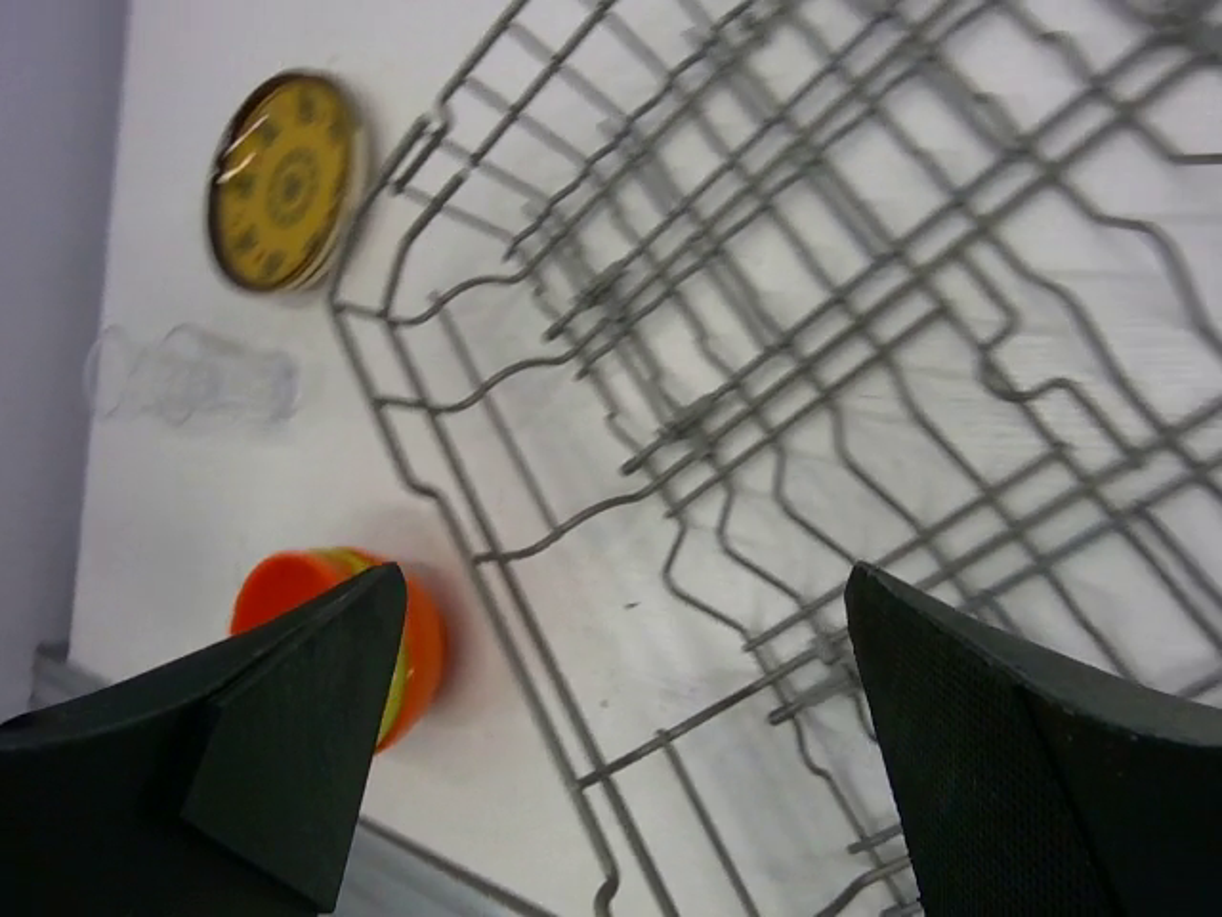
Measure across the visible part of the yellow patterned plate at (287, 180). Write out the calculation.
True size ≈ 14.9 cm
Opposite edges: (239, 286), (327, 78)
Size in the image = sqrt((327 - 239)^2 + (286 - 78)^2) = 226 px
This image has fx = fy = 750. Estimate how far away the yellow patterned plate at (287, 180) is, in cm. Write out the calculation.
Distance = focal length * true size / size in the image = 750 * 14.9 / 226 = 49.4 cm
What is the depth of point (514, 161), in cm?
42.1
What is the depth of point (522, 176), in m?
0.42
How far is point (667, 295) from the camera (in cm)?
35.8
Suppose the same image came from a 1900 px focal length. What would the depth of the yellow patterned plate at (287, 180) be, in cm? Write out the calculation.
Distance = focal length * true size / size in the image = 1900 * 14.9 / 226 = 125.3 cm
